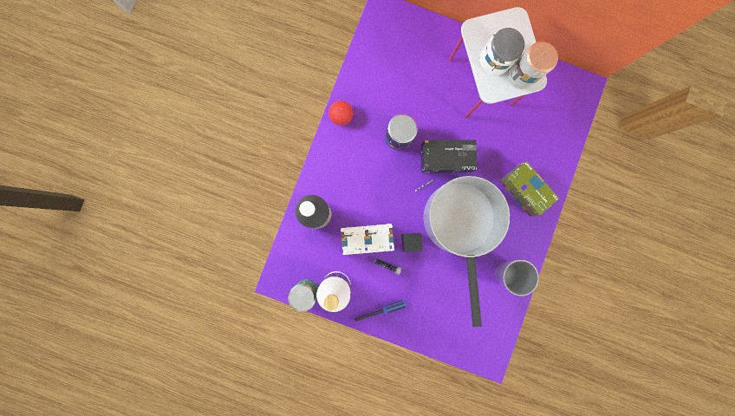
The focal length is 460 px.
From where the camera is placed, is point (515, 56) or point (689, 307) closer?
point (515, 56)

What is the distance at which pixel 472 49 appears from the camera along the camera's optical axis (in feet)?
3.50

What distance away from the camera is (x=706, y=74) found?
2.28m

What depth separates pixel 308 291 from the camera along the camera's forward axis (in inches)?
43.39

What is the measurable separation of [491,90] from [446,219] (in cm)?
35.9

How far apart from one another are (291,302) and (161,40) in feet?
5.61

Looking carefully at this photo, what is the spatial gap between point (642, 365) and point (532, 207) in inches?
60.52

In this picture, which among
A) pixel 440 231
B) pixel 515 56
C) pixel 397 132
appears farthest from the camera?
pixel 440 231

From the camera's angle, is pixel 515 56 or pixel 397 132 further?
pixel 397 132

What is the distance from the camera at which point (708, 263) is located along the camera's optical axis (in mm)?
2230

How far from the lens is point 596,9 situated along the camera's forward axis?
1.04m

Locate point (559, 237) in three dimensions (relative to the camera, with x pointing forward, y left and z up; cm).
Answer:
(221.3, -92.5, -14.4)

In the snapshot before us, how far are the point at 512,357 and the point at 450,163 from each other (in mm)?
1369

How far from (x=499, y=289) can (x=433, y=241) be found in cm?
22.7

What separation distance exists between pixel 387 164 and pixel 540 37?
0.54 meters

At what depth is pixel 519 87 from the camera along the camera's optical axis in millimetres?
1053

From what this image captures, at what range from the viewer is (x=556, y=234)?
7.262 feet

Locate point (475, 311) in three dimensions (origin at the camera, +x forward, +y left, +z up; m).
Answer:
(1.096, -0.257, -0.247)

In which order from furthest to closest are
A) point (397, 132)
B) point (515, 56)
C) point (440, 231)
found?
point (440, 231) → point (397, 132) → point (515, 56)

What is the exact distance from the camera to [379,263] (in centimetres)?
121.4

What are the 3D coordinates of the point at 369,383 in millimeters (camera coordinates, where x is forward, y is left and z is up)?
(2147, -10, -820)

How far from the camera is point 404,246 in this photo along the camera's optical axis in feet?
3.90
